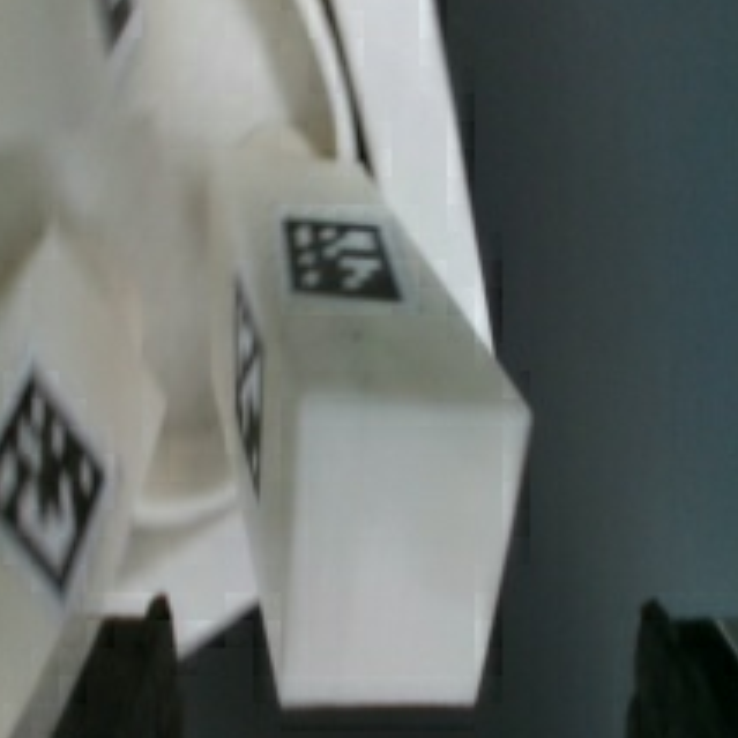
Taking depth into account, what's the distance between the point at (x=36, y=424) and the point at (x=285, y=244)? In mm, please.

54 mm

Taking depth into account, what's the distance between the point at (x=327, y=344) and the point at (x=15, y=628)? In mm, please.

65 mm

Taking depth into account, what's the distance between the point at (x=337, y=531) and the point at (x=486, y=504)? In mm, please.

23 mm

How far off is the point at (x=337, y=531) from whoever took this picture? In mm, please.

82 mm

Compute the depth of the point at (x=15, y=628) in camera coordinates. In mm, please.

98 mm

Is it the point at (x=542, y=348) or the point at (x=486, y=504) that's closer to the camera?

the point at (x=486, y=504)

